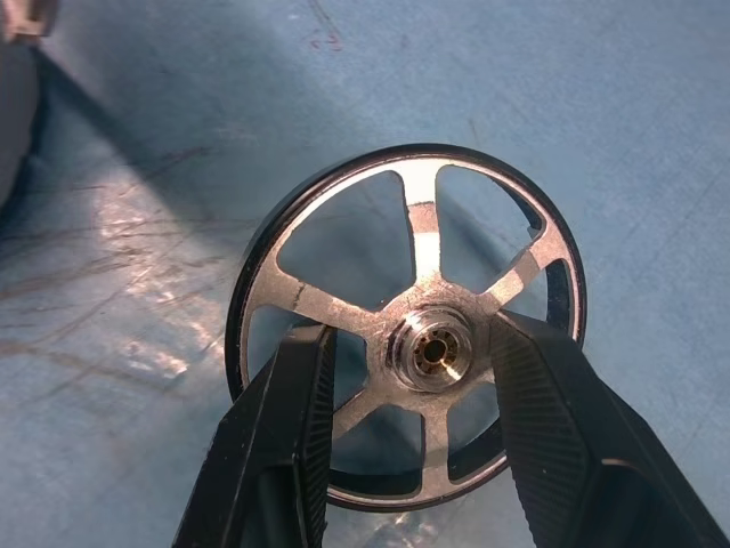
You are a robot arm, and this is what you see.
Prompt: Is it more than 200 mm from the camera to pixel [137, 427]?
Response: No.

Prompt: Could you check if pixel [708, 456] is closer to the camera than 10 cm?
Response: No.

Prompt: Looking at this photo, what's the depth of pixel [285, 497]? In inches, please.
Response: 2.4 in or so.

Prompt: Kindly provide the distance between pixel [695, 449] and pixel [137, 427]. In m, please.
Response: roughly 0.168 m

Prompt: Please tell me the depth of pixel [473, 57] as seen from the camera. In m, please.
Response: 0.155 m, roughly.

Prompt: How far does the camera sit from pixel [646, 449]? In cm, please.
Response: Approximately 6.0 cm.

